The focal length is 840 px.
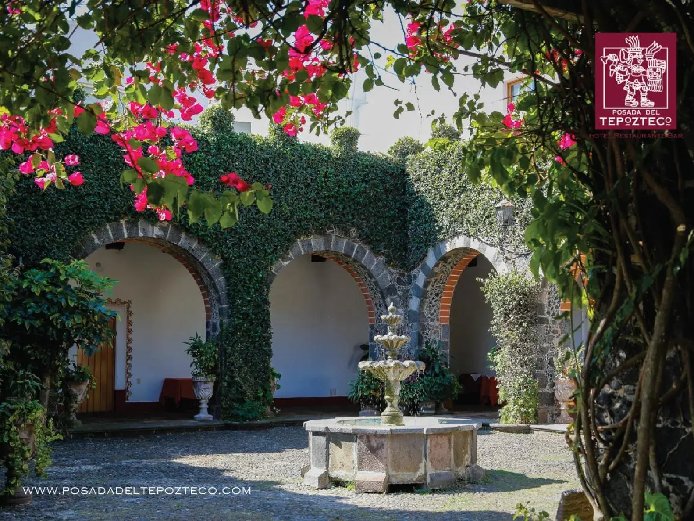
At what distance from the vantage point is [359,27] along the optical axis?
2.94 m

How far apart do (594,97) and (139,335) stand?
12289 mm

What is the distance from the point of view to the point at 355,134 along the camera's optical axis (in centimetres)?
1312

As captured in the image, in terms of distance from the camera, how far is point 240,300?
11.8 m

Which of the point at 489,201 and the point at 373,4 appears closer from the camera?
the point at 373,4

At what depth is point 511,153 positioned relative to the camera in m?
2.86

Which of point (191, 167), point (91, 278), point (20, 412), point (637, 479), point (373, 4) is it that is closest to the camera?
point (637, 479)

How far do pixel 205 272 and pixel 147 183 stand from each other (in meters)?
9.60

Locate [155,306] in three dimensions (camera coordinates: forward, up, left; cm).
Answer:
(1384, -75, 317)

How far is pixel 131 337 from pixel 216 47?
1093 cm

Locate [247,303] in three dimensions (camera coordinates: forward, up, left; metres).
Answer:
(11.89, -0.61, 1.41)

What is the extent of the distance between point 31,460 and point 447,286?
7.63 m

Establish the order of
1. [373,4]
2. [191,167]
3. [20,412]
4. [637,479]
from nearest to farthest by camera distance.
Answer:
1. [637,479]
2. [373,4]
3. [20,412]
4. [191,167]

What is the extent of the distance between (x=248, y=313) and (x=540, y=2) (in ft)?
32.8

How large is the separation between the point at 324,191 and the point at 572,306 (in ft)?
33.9

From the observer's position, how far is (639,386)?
196 cm

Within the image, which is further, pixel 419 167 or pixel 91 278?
pixel 419 167

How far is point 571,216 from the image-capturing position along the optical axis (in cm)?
210

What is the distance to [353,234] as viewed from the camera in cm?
1284

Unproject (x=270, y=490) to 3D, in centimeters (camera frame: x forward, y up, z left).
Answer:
(641, -176, 59)

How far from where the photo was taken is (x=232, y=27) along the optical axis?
2993mm

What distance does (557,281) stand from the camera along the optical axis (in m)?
2.27

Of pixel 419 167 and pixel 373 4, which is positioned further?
pixel 419 167
